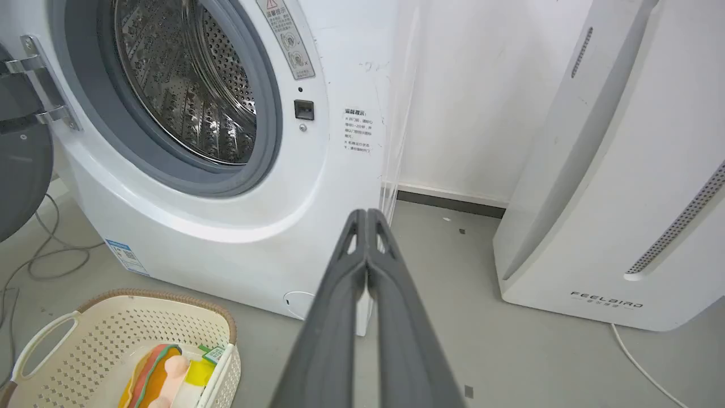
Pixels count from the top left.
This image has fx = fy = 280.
the depth at point (91, 310) (meters)? 0.464 m
How far is point (91, 310) to point (545, 189) (meters)? 0.850 m
What depth would a depth sensor at the camera report for point (433, 131) (meters)? 0.828 m
Guess how far point (634, 55) is from the lens. Answer in meters. 0.354 m
What's the camera depth reading for point (136, 105) (meters)? 0.478 m
